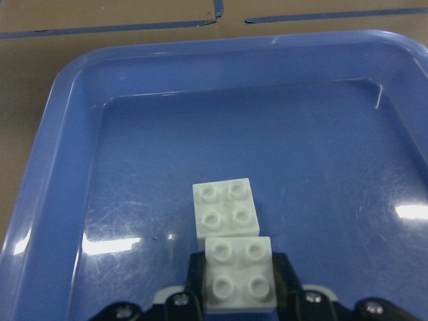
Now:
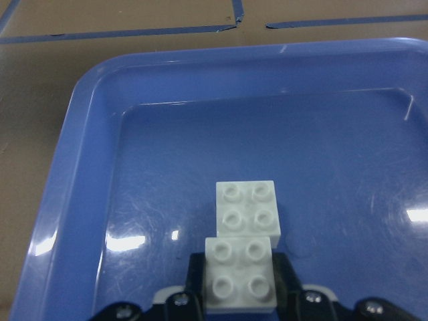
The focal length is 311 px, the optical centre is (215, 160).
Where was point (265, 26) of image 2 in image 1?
[244, 21]
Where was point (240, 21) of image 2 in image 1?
[220, 16]
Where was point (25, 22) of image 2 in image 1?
[9, 19]
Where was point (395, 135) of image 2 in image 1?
[365, 123]
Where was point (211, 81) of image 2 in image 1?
[189, 73]
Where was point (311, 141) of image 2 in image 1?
[285, 129]
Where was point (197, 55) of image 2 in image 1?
[175, 48]
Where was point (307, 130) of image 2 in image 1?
[281, 119]
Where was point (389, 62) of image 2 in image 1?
[360, 53]
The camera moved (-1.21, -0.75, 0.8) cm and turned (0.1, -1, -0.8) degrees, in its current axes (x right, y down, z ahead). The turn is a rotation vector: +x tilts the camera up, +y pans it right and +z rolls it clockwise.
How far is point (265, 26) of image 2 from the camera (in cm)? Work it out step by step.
Same point in image 1: (244, 21)
Lens distortion: small
Without the rotation = (244, 21) rotated by (-0.1, 1, 0.8) degrees = (251, 22)
Shift in x = 251 - 265 = -14 px
Pixels from centre = 251 - 215 = 36 px
Depth = (focal length * move right - pixels from centre * move ahead) / shift = (311 * (-1.21) - 36 * 0.8) / (-14) = (-376.31 - 28.8) / (-14) = -405.11 / (-14) = 28.9 cm
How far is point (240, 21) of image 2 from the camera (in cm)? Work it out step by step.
Same point in image 1: (220, 16)
Lens distortion: small
Without the rotation = (220, 16) rotated by (-0.1, 1, 0.8) degrees = (227, 17)
Shift in x = 227 - 240 = -13 px
Pixels from centre = 227 - 215 = 12 px
Depth = (focal length * move right - pixels from centre * move ahead) / shift = (311 * (-1.21) - 12 * 0.8) / (-13) = (-376.31 - 9.6) / (-13) = -385.91 / (-13) = 29.7 cm
